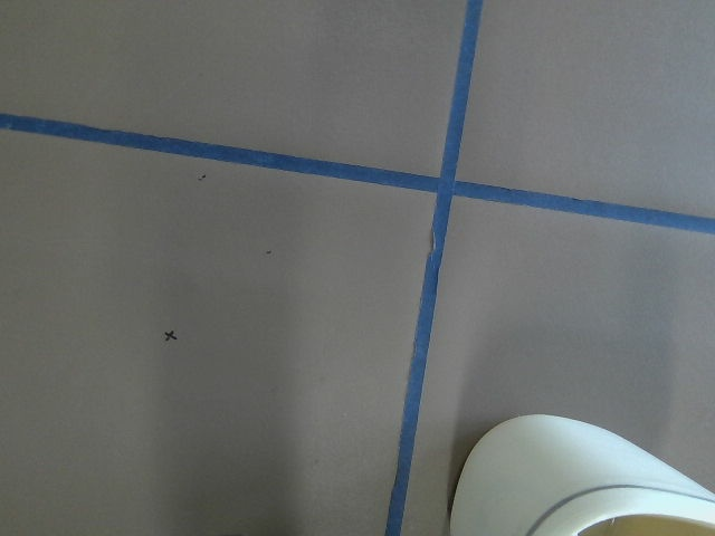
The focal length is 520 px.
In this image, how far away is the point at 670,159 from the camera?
344 millimetres

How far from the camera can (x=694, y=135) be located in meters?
0.344

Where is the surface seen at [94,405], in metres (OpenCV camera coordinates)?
(-0.176, 0.093, 0.343)

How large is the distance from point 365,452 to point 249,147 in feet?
0.713

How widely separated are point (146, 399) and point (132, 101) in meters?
0.196

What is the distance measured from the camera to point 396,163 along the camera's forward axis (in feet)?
1.117

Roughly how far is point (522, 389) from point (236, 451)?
19.7 centimetres

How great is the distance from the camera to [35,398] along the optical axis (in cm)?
34.2

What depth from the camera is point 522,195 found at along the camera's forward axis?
343mm

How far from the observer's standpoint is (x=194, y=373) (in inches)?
13.53

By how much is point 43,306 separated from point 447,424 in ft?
0.918

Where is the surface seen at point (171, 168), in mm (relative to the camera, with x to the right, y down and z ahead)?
(-123, -64, 338)

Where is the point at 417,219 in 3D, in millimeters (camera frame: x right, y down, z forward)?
(39, -31, 342)

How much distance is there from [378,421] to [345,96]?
0.712 ft

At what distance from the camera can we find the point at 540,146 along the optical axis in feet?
1.122

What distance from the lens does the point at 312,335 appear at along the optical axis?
344 millimetres

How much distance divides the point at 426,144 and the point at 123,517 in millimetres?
321

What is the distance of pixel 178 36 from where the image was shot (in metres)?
0.335
